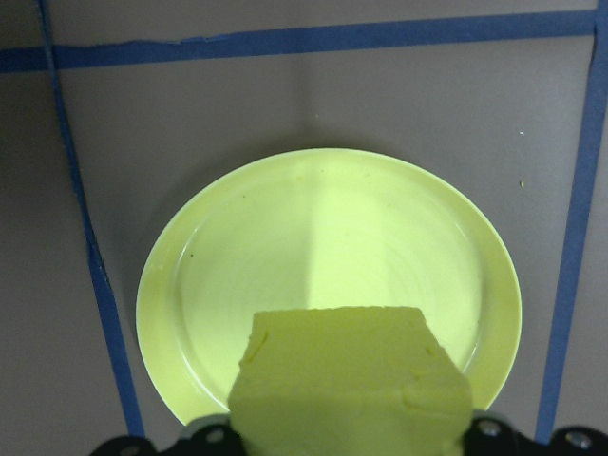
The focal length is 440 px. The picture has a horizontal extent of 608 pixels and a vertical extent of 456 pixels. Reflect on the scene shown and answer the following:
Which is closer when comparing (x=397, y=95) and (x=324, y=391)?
(x=324, y=391)

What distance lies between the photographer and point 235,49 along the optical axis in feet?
0.635

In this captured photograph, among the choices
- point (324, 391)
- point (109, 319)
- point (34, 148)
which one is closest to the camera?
point (324, 391)

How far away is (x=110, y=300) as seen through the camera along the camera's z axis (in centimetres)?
24.3

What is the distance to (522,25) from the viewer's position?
188 millimetres

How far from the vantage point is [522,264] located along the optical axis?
22.7 centimetres

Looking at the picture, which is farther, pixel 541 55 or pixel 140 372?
pixel 140 372

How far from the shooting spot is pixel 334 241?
22.6 cm

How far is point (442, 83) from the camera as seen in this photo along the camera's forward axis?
197 millimetres

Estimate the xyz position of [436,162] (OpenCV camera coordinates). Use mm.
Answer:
(61, -31, 209)

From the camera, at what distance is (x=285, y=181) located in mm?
215

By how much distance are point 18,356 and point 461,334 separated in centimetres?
25.2

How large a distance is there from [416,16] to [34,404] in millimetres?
301

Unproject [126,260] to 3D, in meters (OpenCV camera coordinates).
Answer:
(-0.096, 0.018, 0.233)

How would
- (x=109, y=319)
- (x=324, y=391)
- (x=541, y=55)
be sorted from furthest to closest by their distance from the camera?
1. (x=109, y=319)
2. (x=541, y=55)
3. (x=324, y=391)

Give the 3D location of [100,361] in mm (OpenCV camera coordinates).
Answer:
(-121, 78, 255)

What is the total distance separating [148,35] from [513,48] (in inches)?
6.28

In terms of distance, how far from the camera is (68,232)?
8.93 inches

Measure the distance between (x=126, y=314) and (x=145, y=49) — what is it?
0.141 metres

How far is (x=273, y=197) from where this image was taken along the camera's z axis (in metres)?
0.218

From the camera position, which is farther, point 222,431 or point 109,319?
point 109,319

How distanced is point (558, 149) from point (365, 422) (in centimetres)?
16.8

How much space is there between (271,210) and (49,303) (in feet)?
0.440
